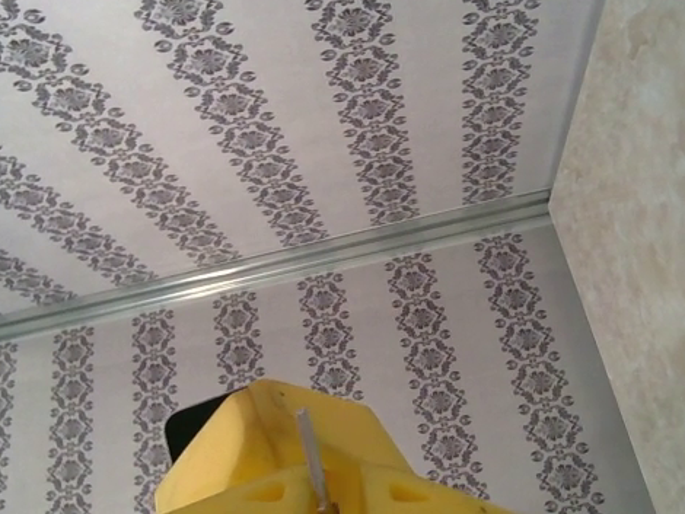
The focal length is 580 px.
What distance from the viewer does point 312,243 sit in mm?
862

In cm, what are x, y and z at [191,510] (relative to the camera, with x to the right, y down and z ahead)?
(-2.0, 3.3, 7.3)

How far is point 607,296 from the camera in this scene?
2.030 feet

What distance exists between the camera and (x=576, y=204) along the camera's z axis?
659mm

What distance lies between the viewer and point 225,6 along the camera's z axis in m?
0.474

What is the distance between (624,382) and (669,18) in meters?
0.393

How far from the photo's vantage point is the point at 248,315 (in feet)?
2.838

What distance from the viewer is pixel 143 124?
58.1 cm

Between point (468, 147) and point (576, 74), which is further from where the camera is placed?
point (468, 147)

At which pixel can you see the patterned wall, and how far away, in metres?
(308, 139), 0.644 metres

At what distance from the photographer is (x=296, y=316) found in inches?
33.46

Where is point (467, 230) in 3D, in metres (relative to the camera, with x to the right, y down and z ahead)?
(0.182, -0.038, 0.841)

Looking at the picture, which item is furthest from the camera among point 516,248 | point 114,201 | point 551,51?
point 516,248

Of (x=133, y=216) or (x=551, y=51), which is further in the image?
(x=133, y=216)

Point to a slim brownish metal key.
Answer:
(322, 510)

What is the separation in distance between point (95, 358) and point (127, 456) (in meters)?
0.165

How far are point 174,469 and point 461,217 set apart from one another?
2.496 ft

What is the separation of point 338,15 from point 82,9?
0.682 ft

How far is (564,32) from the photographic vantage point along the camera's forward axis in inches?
21.91
